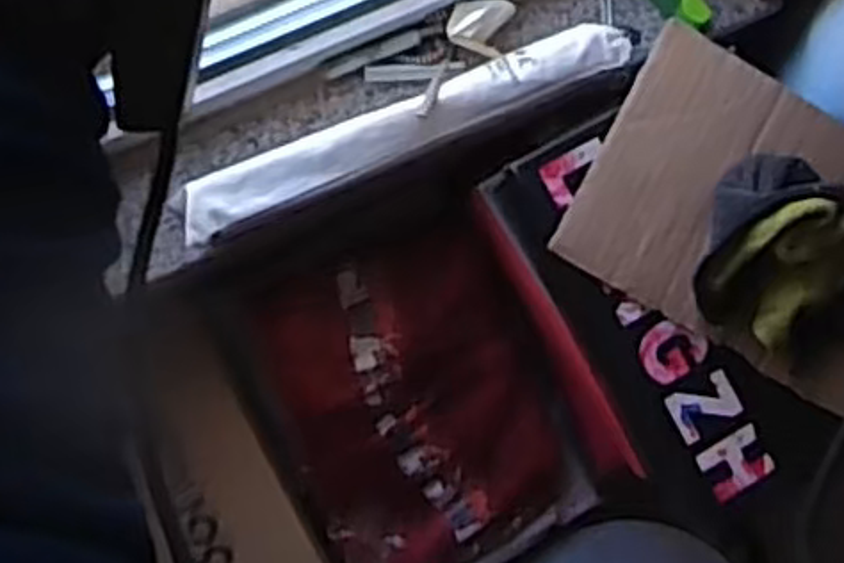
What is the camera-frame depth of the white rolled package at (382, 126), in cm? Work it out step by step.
Edge pixels: (184, 219), (626, 30)
True span parallel to the image plane ~ 35.4 cm
Span in the image = sqrt((626 - 184)**2 + (219 - 30)**2) = 481 px
Focal length ~ 1110 px
Distance from the camera = focal length * true span / span in the image = 1110 * 35.4 / 481 = 81.7 cm
